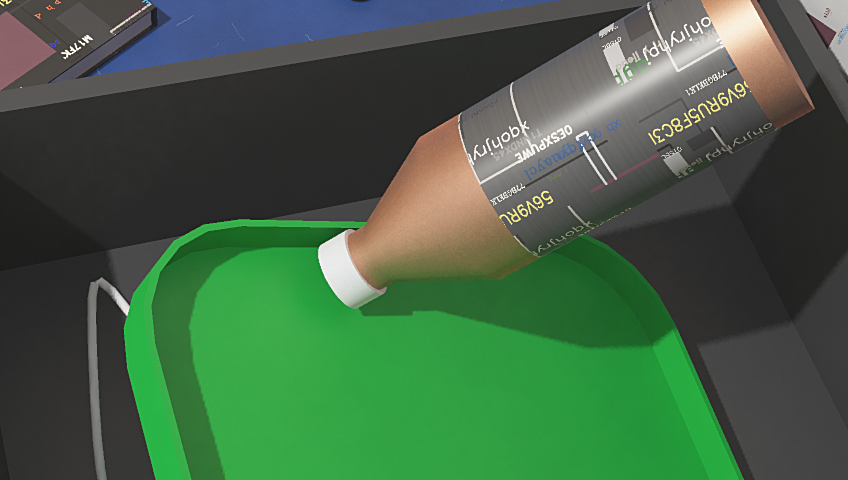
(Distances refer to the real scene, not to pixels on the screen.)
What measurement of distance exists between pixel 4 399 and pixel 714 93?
1.117 feet

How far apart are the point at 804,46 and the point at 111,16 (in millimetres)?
350

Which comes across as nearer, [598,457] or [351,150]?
[598,457]

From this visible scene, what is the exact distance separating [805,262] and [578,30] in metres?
0.16

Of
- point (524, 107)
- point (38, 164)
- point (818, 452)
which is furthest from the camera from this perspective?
point (818, 452)

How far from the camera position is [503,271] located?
1.851 feet

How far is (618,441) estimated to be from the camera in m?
0.64

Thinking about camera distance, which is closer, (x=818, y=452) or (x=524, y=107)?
(x=524, y=107)

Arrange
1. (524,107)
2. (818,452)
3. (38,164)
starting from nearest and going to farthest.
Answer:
1. (524,107)
2. (38,164)
3. (818,452)

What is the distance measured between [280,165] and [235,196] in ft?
0.09

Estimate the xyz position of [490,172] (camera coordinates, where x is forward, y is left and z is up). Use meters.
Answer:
(0.540, -0.025, 0.025)

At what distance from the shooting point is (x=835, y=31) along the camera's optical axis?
68.9 centimetres

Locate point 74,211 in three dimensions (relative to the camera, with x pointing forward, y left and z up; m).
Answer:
(0.660, 0.159, 0.013)

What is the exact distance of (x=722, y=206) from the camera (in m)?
0.76

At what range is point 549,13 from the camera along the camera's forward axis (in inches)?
25.79

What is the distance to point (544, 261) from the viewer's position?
0.68 meters

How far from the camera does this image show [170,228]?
69.6 centimetres

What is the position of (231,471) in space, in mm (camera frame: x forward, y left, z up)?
(526, 70, -84)

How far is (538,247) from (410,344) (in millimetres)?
82

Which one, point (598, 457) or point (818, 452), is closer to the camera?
point (598, 457)

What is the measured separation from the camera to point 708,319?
2.349 feet

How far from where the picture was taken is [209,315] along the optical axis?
55.9 cm

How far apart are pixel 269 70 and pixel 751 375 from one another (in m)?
0.28
